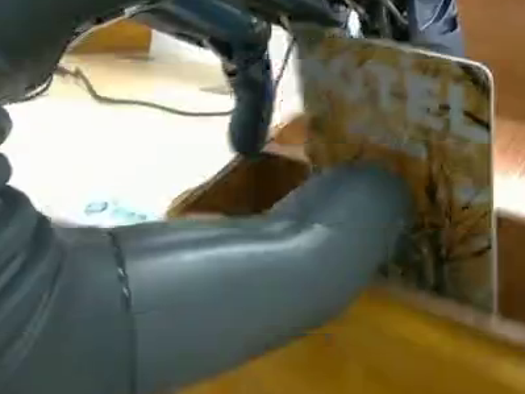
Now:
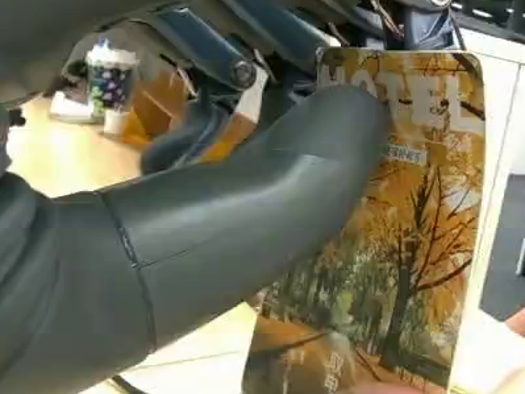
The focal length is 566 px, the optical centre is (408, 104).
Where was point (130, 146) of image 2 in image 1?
hidden
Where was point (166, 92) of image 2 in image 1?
out of view
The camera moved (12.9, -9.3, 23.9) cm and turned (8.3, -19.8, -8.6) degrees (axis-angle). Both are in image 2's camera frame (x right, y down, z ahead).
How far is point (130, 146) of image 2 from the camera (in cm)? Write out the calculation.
Same point in image 1: hidden, so can't triangulate
Depth by eye ≈ 89.0 cm
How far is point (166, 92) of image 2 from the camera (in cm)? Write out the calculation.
Same point in image 1: out of view, so can't triangulate
Depth by eye ≈ 88.6 cm
